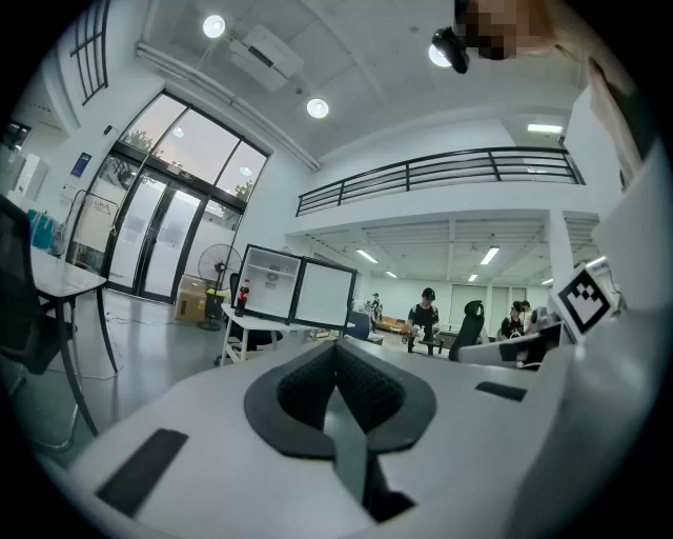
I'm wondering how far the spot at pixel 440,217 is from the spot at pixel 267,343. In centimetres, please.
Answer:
Roughly 295.2 cm
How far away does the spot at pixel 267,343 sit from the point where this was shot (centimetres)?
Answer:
Roughly 150.8 cm
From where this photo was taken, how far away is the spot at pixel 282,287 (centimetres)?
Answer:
Roughly 127.5 cm
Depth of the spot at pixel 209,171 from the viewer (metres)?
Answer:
Roughly 2.818 m
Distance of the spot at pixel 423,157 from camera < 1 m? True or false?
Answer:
False
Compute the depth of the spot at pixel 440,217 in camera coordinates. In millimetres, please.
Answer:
Roughly 2200 mm
